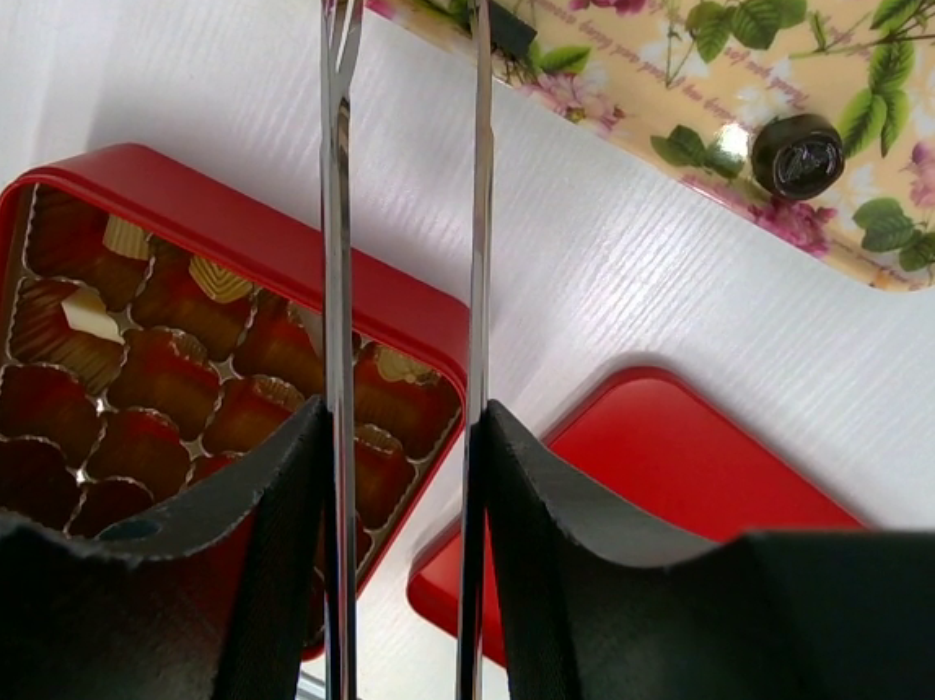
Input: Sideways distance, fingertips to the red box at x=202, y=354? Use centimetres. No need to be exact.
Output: left 8
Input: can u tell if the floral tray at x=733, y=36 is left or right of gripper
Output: right
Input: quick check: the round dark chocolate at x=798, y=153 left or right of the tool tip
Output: right
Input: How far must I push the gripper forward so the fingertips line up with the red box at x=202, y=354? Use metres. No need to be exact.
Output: 0.07
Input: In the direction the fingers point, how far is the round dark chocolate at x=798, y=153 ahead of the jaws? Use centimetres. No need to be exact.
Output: 10
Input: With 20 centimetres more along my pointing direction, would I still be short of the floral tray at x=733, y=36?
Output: no
